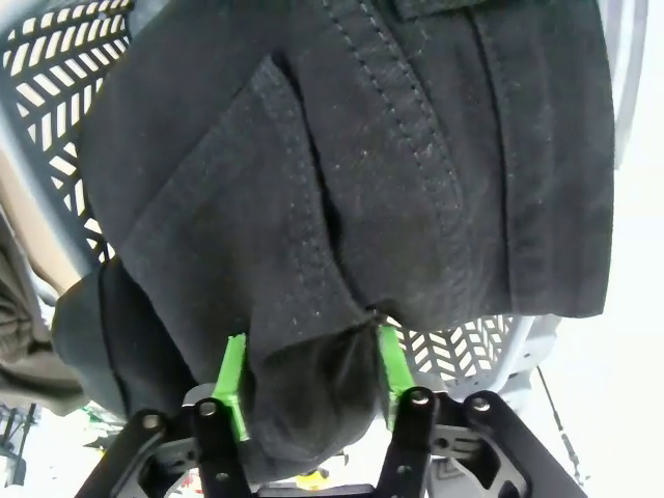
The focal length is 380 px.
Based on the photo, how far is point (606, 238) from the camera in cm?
10.7

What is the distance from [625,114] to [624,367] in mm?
1042

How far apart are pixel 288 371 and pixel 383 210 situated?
6.7cm

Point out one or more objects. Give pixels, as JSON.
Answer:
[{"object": "black bottoms", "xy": [363, 156]}]

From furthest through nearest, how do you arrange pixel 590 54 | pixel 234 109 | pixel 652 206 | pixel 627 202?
1. pixel 627 202
2. pixel 652 206
3. pixel 234 109
4. pixel 590 54

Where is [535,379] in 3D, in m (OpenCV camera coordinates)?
(1.074, 0.632, 1.712)

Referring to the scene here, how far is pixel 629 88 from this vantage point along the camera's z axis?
0.990 m

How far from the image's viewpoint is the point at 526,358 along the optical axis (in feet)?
4.821

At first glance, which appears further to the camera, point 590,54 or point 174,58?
point 174,58

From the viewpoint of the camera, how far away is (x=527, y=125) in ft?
0.283

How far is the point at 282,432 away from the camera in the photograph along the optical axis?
0.441 feet

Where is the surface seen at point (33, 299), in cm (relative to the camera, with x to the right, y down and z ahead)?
(-30.7, 4.2, 30.2)

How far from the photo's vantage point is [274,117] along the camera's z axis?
93 mm

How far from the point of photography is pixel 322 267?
0.109 meters

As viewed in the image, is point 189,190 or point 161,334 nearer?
point 189,190

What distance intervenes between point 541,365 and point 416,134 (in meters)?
2.320

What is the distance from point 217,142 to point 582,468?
217.1cm

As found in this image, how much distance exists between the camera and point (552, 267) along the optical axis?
120 mm
